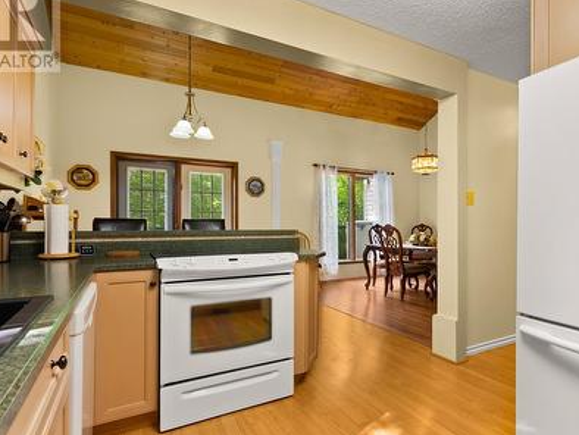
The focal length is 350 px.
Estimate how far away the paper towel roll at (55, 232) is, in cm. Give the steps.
Opposite edges: (57, 203), (56, 255)
Real span ≈ 28.7 cm
Apparent span = √((57 − 56)² + (255 − 203)²) = 52 px
Distance = focal length × real span ÷ apparent span = 350 × 28.7 ÷ 52 = 193.2 cm
